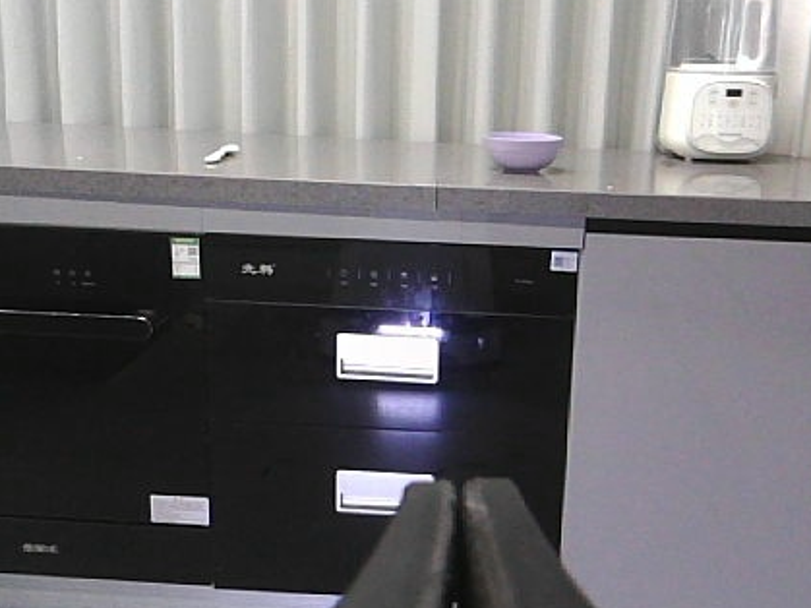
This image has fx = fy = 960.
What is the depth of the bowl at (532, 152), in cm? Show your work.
Real size ≈ 10.7 cm
Opposite edges: (490, 152), (556, 152)
Size in pixels = 556 - 490 = 66 px
Depth = focal length * real size / size in pixels = 960 * 10.7 / 66 = 155.6 cm
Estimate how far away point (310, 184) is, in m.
1.431
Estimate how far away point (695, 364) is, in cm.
148.1
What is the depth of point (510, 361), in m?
1.502
